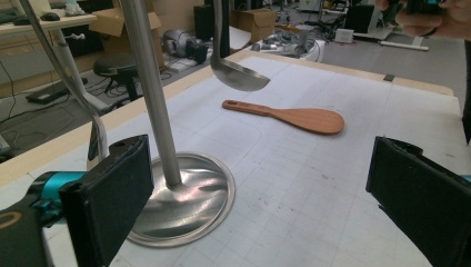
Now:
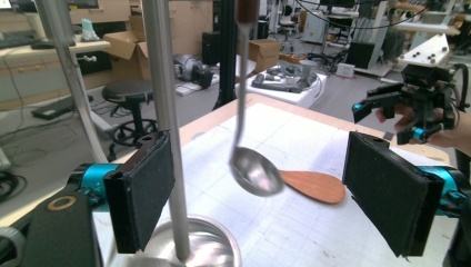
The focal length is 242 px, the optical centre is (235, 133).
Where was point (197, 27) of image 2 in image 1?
[188, 1]
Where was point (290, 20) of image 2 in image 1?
out of view
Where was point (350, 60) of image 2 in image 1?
[349, 25]
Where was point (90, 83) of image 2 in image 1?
[83, 67]
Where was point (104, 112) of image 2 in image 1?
[100, 93]
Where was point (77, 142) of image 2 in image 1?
[75, 123]
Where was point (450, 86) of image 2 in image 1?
out of view
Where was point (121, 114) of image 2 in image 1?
[117, 93]
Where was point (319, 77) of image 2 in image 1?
[317, 42]
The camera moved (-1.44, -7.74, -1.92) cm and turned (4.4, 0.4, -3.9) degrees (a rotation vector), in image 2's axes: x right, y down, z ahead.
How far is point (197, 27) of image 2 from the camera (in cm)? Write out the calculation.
In image 1: (188, 1)
Lens distortion: small
Corrected for the turn = (188, 1) rotated by (-4.4, -0.4, 3.9) degrees = (196, 21)
Shift in y = 21 - 27 = -6 px, too small to triangulate
Estimated depth ≈ 319.4 cm
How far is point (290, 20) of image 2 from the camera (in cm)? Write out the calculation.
In image 1: out of view, so can't triangulate
Estimated depth ≈ 462.3 cm
